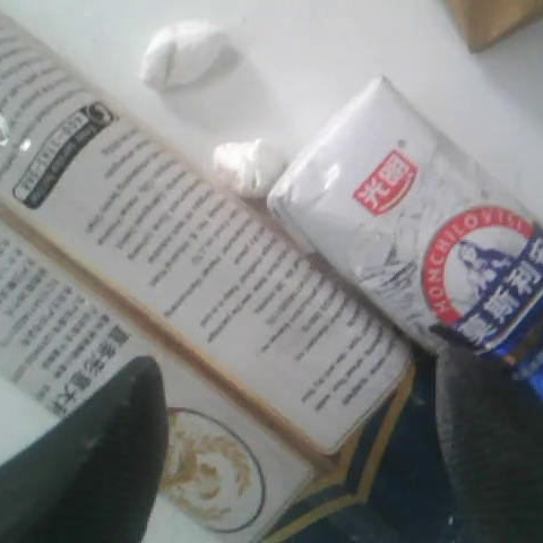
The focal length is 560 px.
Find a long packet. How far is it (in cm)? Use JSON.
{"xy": [416, 225], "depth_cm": 14.1}
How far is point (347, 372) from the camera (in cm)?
15.8
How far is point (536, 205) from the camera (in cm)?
19.2
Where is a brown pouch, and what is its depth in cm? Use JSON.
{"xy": [487, 22], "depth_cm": 17.3}
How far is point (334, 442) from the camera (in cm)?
15.9
